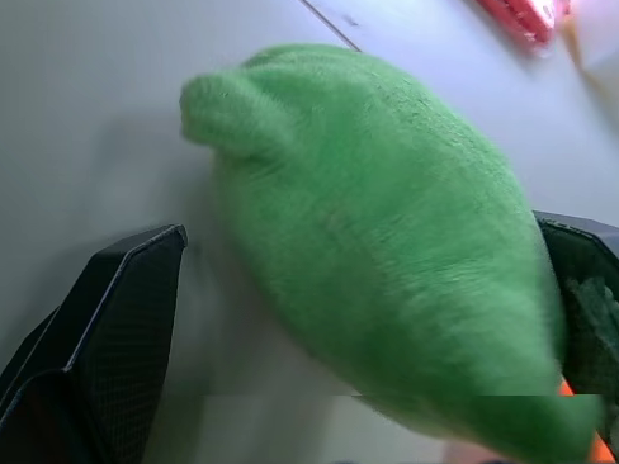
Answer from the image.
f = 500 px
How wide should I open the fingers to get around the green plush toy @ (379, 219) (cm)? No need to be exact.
About 5 centimetres, judging by the image.
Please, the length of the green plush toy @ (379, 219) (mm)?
81 millimetres or so.
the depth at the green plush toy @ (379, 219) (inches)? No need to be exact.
Somewhere near 3 inches.
